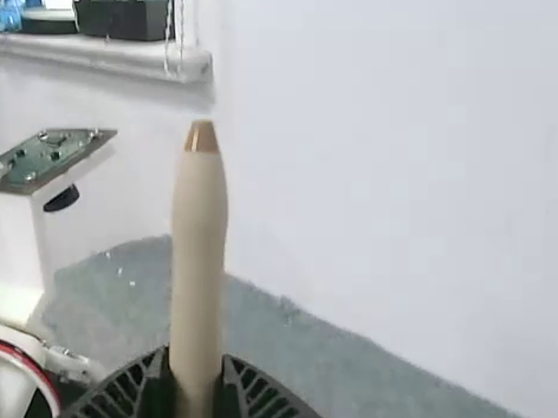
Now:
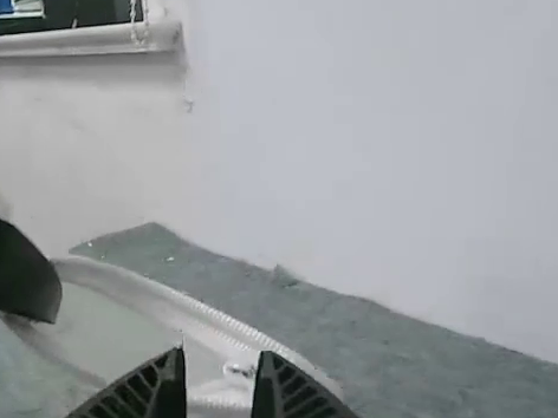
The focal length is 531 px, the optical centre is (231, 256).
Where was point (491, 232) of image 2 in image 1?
[479, 297]
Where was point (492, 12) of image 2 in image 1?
[499, 108]
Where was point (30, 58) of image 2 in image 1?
[60, 61]
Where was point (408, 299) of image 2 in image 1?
[400, 343]
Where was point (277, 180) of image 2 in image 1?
[289, 217]
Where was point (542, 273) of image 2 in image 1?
[520, 341]
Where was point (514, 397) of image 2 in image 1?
out of view
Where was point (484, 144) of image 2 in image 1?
[480, 221]
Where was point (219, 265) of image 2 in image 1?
[229, 287]
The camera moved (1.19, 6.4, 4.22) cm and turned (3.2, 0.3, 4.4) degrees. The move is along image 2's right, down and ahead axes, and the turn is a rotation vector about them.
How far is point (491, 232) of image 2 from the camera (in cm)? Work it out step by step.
Match in image 1: (479, 297)
Lens distortion: small
With the camera's turn undone = (479, 297) rotated by (-3.2, -0.3, -4.4) degrees = (480, 308)
Disparity in y = 308 - 232 = 76 px
Pixels from centre = 308 - 256 = 52 px
Depth = (focal length × move down - pixels from centre × move ahead) / disparity = (531 × 6.4 - 52 × 4.22) / 76 = (3398.4 - 219.44) / 76 = 3178.96 / 76 = 41.8 cm
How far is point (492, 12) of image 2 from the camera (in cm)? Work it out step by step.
Match in image 1: (499, 108)
Lens distortion: small
With the camera's turn undone = (499, 108) rotated by (-3.2, -0.3, -4.4) degrees = (481, 120)
Disparity in y = 120 - 12 = 108 px
Pixels from centre = 120 - 256 = -136 px
Depth = (focal length × move down - pixels from centre × move ahead) / disparity = (531 × 6.4 - (-136) × 4.22) / 108 = (3398.4 - (-573.92)) / 108 = 3972.32 / 108 = 36.8 cm
